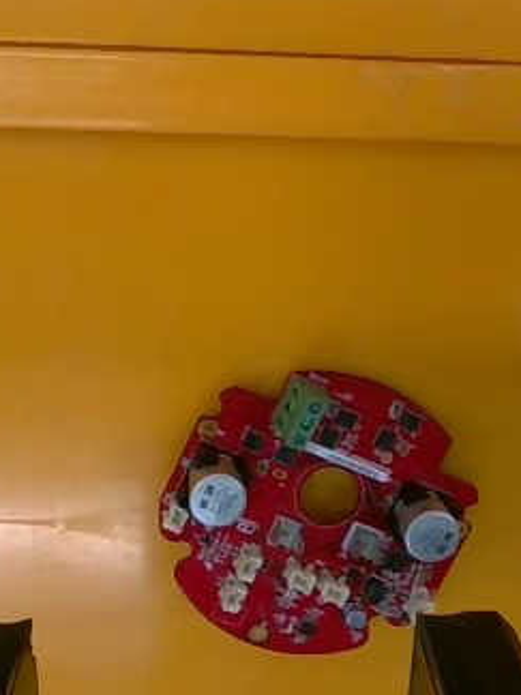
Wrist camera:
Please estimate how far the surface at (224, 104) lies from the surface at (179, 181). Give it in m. approximately 0.073 m
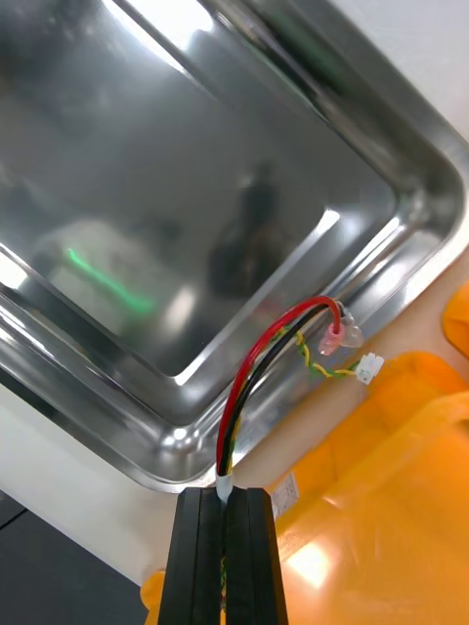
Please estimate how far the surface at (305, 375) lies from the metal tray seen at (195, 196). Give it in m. approximately 0.116 m
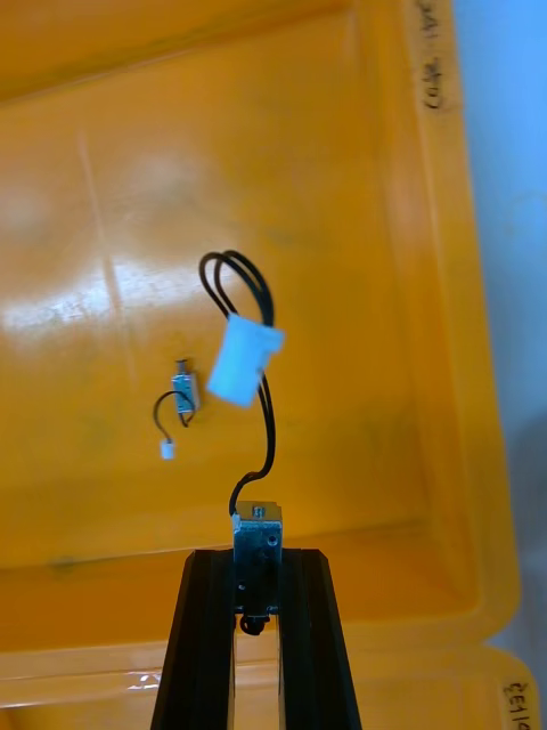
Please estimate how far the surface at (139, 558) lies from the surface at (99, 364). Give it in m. approximately 0.122 m
